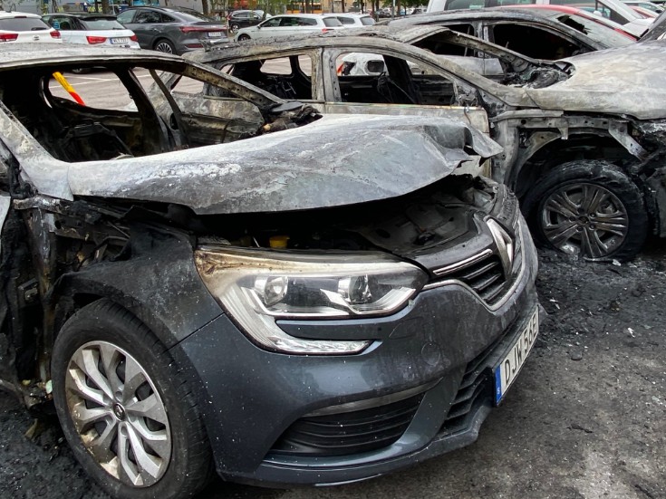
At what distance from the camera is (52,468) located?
2.51m

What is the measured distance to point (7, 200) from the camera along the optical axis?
2.42 meters

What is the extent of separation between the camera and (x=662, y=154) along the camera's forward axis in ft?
13.5

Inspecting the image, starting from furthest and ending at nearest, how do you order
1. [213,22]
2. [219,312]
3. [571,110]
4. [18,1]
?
1. [18,1]
2. [213,22]
3. [571,110]
4. [219,312]

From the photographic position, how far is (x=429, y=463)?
2539mm

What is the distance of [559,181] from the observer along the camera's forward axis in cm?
441

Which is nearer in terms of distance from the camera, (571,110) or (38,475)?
(38,475)

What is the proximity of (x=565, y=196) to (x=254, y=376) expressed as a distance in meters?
3.19

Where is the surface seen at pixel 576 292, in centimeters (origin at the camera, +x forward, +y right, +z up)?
(406, 149, -26)

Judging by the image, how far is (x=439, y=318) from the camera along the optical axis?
2054mm

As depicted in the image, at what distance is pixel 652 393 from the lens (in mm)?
2972

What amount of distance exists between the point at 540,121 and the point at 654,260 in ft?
4.03

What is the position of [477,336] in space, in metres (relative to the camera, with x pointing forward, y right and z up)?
(2.15, 0.47, -0.28)

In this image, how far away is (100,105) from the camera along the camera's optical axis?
35.4ft

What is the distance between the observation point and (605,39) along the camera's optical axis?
7.37 meters

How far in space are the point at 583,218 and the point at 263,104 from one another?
7.43 ft

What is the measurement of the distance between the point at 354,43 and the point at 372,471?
12.6 feet

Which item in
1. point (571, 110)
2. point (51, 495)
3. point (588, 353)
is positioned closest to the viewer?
point (51, 495)

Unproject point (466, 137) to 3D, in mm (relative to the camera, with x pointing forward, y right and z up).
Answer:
(2801, 562, 475)

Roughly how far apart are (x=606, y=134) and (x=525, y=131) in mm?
519

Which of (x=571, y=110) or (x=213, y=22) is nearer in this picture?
(x=571, y=110)

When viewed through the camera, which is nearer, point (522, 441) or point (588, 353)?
point (522, 441)

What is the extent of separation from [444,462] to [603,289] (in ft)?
6.80
